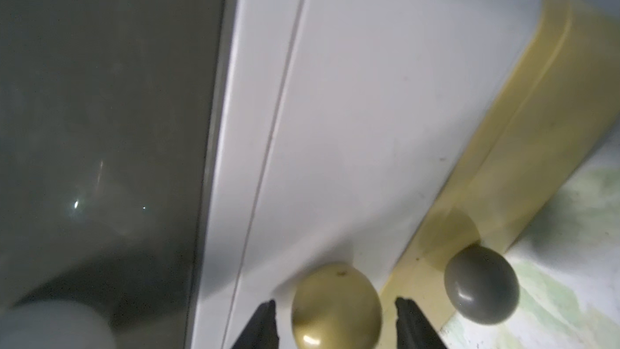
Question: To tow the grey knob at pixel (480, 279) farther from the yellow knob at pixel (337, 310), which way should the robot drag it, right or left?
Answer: right

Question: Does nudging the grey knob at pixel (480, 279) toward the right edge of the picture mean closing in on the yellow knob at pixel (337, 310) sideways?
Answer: no

